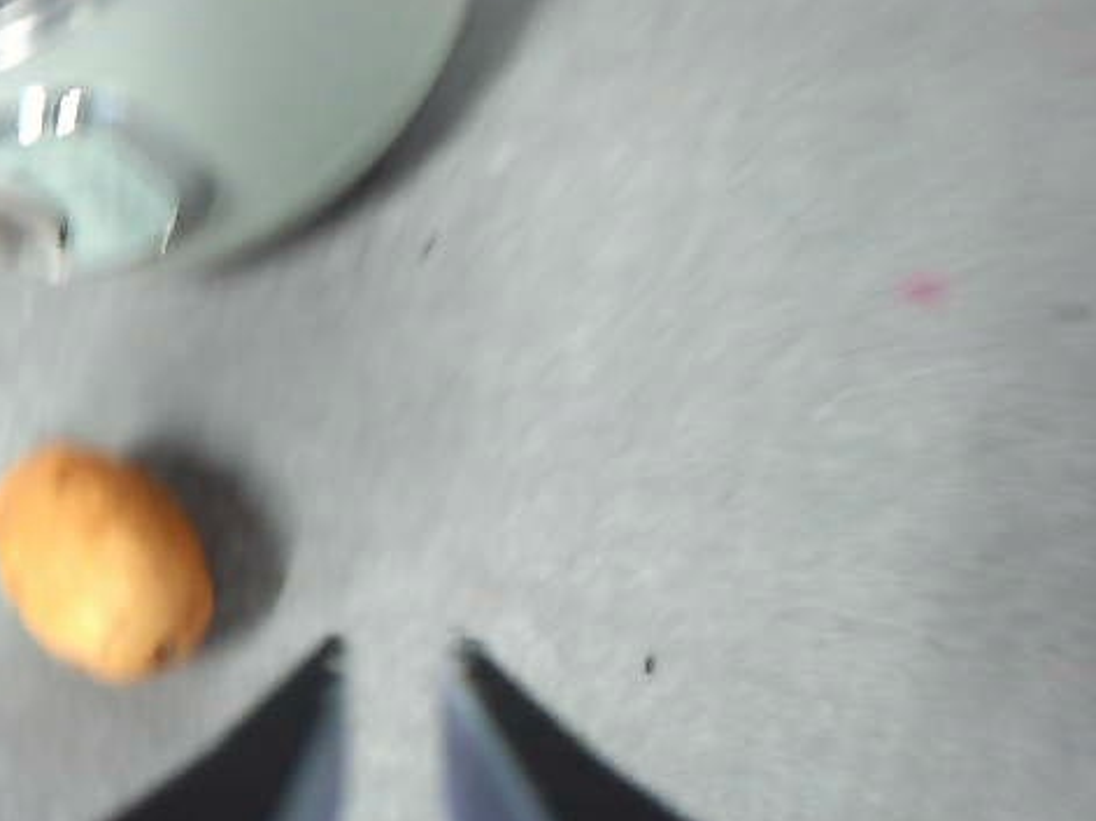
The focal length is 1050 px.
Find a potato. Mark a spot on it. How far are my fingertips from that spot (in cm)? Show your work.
Where the fingertips would meet: at (408, 657), depth: about 13.4 cm
Potato: at (103, 573), depth: about 32.7 cm
Forward = object depth - fingertip depth = 32.7 - 13.4 = 19.3 cm
Right of the fingertips: about -9.5 cm
Down from the fingertips: about 1.1 cm
Total distance = sqrt(forward^2 + right^2 + down^2) = sqrt(19.3^2 + (-9.5)^2 + 1.1^2) = 21.5 cm
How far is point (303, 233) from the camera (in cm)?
40.1
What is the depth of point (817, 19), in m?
0.34
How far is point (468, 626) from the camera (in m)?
0.33
